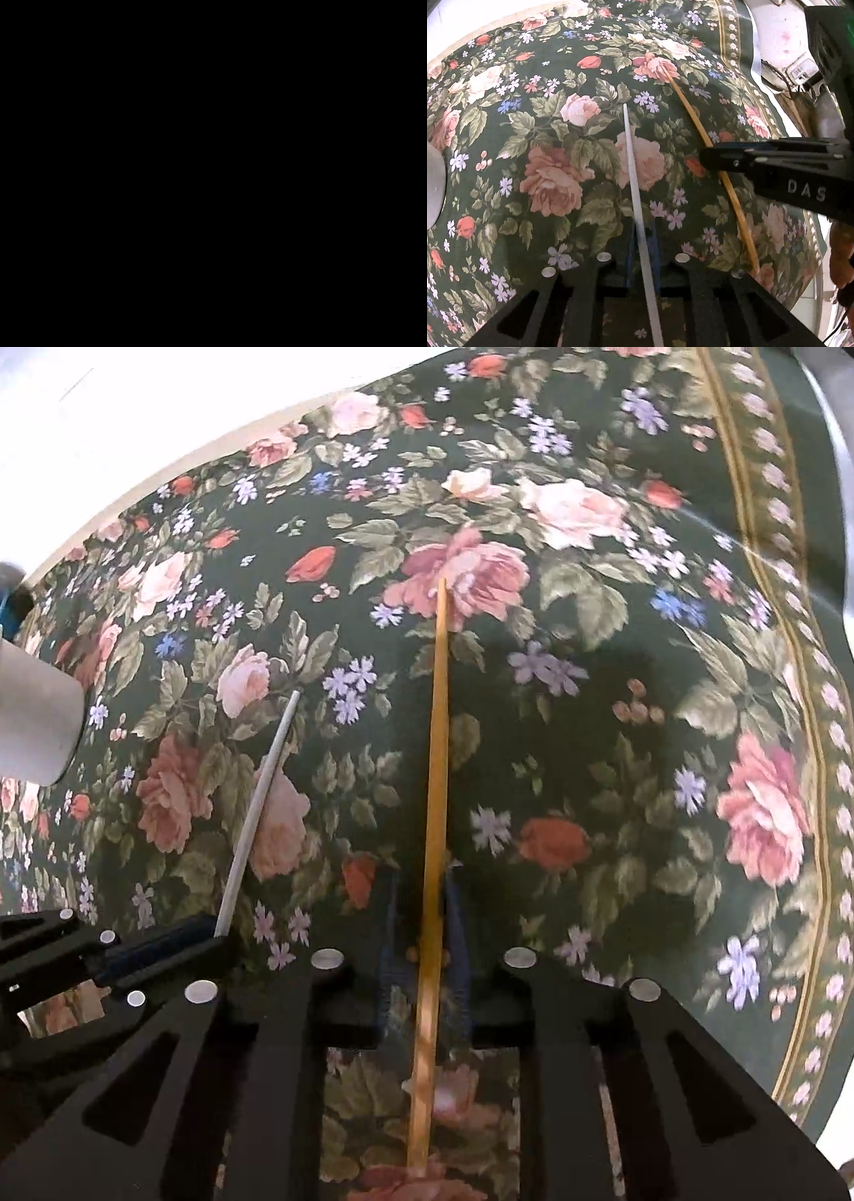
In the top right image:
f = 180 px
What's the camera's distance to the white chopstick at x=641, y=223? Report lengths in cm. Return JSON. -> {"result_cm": 12.2}
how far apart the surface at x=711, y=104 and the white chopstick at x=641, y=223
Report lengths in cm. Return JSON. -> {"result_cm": 15.2}
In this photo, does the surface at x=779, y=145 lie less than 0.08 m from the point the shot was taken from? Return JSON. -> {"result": false}
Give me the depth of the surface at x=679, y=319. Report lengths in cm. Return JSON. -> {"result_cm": 11.0}
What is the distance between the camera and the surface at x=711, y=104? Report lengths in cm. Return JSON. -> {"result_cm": 18.3}
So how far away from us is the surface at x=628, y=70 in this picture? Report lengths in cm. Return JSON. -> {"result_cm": 17.5}
